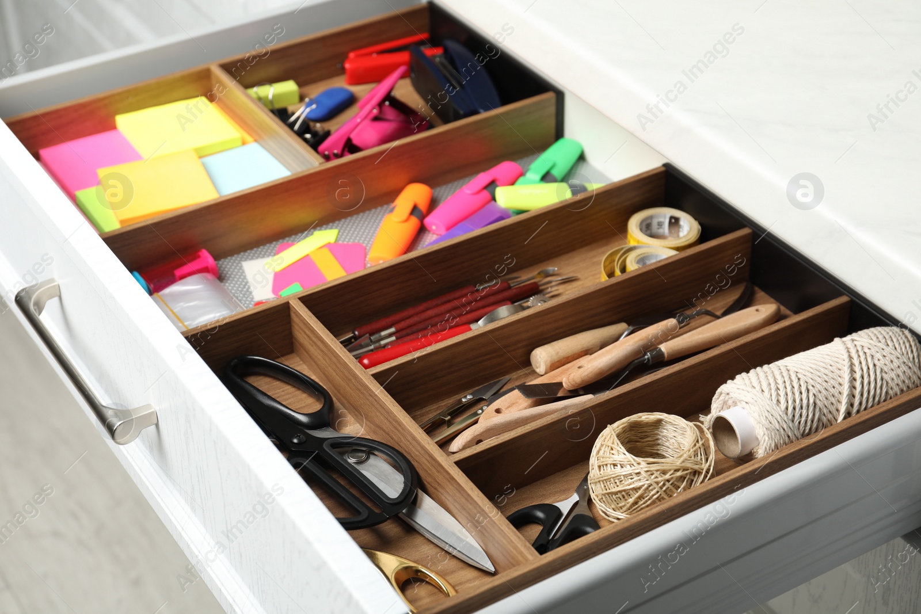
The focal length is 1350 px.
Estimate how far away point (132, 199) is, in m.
0.980
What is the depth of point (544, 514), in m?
0.747
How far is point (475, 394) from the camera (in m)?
0.827
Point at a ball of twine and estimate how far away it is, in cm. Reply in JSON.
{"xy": [647, 462], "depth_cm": 72.9}
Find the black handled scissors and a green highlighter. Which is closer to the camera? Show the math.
Black handled scissors: at (322, 443), depth: about 77.6 cm
Green highlighter: at (540, 194), depth: about 97.8 cm
Depths: 77.6 < 97.8
Closer to the camera: black handled scissors
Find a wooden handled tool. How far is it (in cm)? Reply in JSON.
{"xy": [670, 344], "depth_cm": 81.8}
